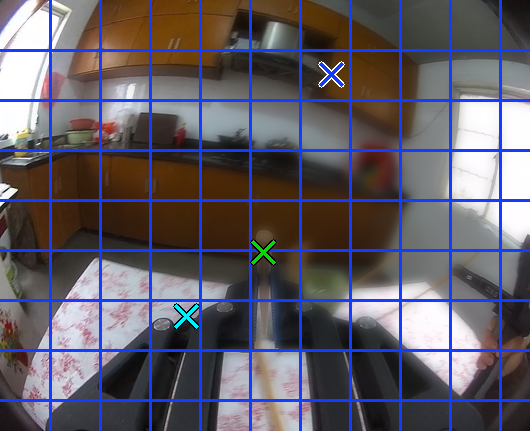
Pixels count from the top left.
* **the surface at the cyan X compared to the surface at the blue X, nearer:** the surface at the cyan X
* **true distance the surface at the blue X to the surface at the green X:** 1.79 meters
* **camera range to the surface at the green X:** 0.11 meters
